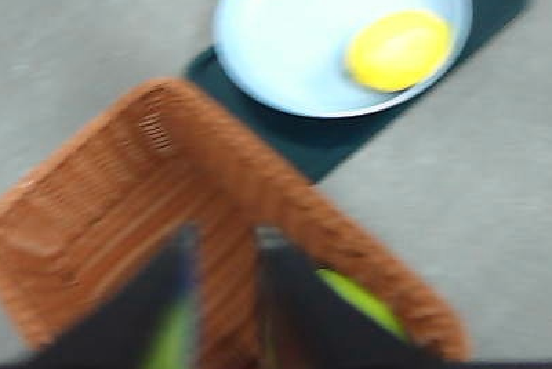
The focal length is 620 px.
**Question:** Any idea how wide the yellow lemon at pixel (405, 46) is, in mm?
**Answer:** approximately 56 mm

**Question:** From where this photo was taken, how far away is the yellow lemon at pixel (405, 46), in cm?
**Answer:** approximately 47 cm

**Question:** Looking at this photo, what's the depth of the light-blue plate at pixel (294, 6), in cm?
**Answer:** approximately 57 cm

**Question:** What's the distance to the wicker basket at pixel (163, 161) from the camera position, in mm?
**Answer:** approximately 506 mm

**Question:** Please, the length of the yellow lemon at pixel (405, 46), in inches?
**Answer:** approximately 3 in

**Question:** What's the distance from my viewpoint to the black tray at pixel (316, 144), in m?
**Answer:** approximately 0.48 m

